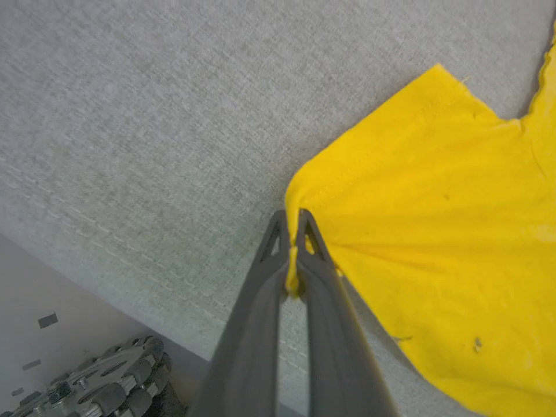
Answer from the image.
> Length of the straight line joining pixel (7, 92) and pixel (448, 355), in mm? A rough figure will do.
215
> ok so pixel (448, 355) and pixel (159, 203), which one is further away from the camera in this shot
pixel (448, 355)
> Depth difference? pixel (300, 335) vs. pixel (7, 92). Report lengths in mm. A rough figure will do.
39
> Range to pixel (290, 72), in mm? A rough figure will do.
119
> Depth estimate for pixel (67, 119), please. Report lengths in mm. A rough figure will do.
100
